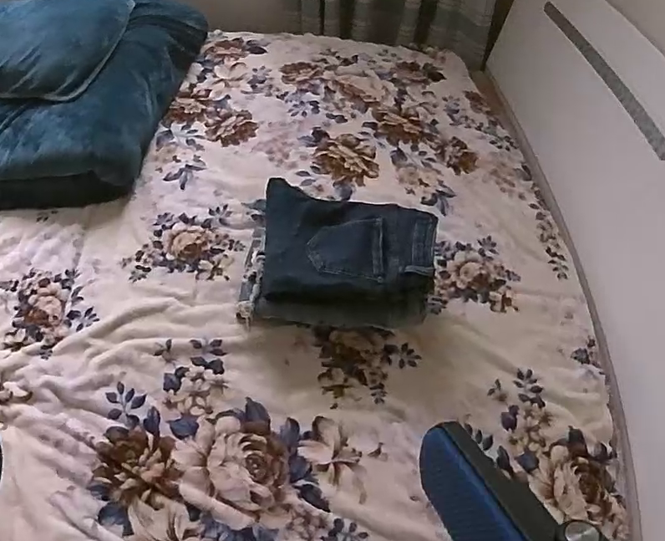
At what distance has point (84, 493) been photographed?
619mm

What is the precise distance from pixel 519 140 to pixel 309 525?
113.5cm

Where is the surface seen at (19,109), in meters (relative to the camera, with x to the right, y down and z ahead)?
(-0.704, -0.382, 0.975)

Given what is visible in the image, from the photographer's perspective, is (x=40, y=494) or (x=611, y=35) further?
(x=611, y=35)

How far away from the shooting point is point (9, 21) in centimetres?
101.3

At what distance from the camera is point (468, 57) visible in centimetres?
164.1

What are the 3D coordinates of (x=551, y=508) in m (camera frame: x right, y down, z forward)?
(0.377, 0.373, 0.712)

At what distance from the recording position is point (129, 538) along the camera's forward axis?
59.1 cm

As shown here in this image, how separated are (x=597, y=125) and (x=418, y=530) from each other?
3.121 feet

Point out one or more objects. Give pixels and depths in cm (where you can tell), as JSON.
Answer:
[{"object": "white headboard", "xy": [664, 225]}, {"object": "pillow", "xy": [29, 108], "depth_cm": 97.6}, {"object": "flowered bedspread", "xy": [71, 342], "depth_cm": 77.4}]

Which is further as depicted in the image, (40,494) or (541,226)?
(541,226)

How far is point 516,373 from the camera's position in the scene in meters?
0.864

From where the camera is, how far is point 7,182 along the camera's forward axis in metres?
0.917

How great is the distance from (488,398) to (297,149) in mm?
688

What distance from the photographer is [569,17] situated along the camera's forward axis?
1168 millimetres

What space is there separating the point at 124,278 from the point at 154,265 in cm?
6.3

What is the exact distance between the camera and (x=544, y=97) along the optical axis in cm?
129.1

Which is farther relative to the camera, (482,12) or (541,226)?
(482,12)
